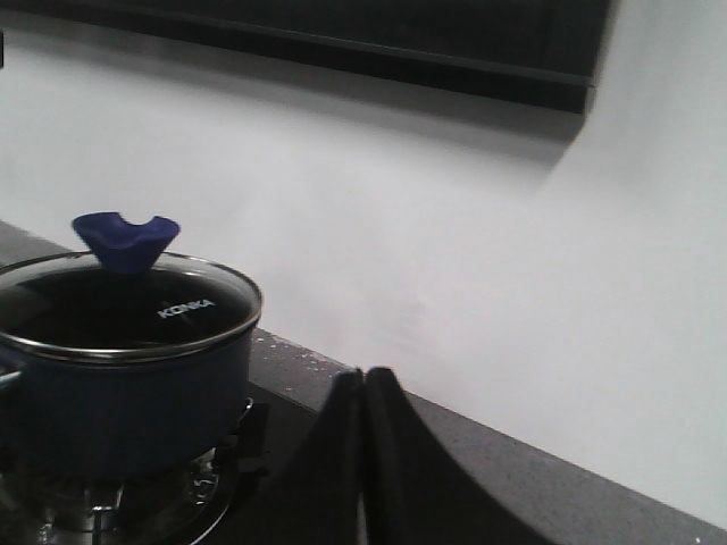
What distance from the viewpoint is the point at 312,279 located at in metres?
0.612

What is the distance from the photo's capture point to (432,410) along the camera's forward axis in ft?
1.832

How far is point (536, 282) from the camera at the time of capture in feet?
1.638

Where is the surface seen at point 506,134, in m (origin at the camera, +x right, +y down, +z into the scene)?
(0.120, -0.109, 0.483)

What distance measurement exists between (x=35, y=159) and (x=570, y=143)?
0.702m

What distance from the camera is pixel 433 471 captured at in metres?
0.075

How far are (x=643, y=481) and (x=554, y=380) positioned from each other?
11.4 cm

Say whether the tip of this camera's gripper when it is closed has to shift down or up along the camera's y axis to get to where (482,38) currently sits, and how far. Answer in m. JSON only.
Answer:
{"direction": "up", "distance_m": 0.199}

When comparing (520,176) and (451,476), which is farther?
(520,176)

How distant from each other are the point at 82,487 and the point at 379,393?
317mm

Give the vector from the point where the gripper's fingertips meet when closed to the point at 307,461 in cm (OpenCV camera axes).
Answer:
(-0.9, -0.4, -3.9)

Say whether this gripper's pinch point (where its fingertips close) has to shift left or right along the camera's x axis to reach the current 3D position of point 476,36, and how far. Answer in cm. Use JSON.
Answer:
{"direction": "right", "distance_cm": 8.1}

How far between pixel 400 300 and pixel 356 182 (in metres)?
0.128

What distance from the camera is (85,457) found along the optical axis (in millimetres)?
312

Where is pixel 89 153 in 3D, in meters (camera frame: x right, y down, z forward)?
(-0.360, -0.138, 0.725)

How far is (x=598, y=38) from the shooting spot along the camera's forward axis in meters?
0.372

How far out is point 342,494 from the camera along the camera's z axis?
0.070m

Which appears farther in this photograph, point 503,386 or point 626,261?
point 503,386

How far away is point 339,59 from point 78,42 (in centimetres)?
40.8

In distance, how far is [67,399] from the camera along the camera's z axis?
0.973 feet

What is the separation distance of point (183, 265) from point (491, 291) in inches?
10.97

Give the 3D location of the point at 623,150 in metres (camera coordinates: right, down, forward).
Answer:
(0.202, -0.087, 0.444)

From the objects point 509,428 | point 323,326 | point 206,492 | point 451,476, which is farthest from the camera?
point 323,326

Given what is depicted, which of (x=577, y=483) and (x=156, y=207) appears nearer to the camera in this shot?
(x=577, y=483)

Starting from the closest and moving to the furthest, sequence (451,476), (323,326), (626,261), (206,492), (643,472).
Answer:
(451,476), (206,492), (626,261), (643,472), (323,326)

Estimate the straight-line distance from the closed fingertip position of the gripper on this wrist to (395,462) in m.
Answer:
0.040

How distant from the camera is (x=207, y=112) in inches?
24.53
